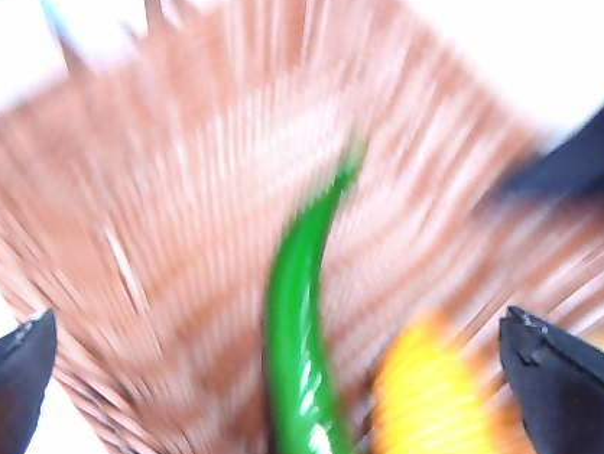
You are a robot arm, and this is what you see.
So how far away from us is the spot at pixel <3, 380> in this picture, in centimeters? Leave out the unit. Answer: 11
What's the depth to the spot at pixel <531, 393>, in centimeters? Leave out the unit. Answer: 13
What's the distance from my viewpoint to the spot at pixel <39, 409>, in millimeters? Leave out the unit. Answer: 131
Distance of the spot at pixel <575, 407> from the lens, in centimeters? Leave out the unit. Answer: 12
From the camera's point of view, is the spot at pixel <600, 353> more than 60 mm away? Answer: Yes
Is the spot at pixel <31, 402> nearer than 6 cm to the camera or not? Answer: No
